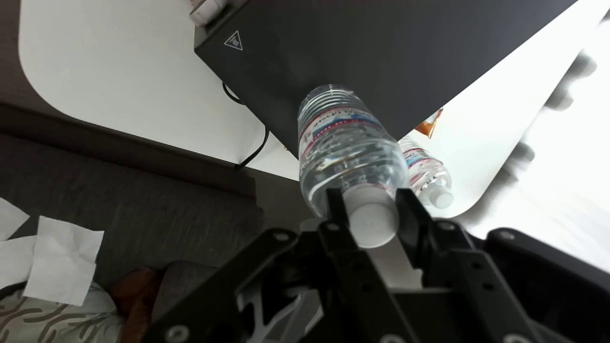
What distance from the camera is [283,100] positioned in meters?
0.34

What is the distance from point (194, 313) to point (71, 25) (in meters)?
0.52

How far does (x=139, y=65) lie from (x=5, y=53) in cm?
98.0

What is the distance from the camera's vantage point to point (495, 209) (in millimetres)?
731

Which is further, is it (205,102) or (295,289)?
(205,102)

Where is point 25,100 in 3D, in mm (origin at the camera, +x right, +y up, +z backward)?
(-955, 248, -1189)

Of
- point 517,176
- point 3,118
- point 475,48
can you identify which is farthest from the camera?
point 3,118

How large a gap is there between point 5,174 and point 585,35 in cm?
126.1

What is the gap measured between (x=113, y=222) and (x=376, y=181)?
95.0 centimetres

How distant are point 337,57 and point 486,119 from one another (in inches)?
17.04

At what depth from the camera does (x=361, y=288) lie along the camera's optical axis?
88 mm

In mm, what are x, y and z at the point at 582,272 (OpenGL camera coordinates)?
(80, -29, -101)

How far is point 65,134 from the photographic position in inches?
44.33

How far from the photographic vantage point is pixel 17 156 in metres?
0.89

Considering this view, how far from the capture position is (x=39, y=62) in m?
0.47

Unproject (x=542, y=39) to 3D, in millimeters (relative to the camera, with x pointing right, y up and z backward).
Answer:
(393, 224, -585)

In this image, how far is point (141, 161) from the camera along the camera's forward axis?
1169 mm

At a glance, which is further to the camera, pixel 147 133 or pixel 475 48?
pixel 147 133

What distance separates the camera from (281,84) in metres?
0.34

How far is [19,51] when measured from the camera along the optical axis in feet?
1.51

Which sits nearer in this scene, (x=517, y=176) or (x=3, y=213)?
(x=517, y=176)

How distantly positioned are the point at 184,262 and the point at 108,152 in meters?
0.44

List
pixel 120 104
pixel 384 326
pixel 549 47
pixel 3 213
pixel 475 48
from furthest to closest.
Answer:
pixel 3 213
pixel 549 47
pixel 120 104
pixel 475 48
pixel 384 326
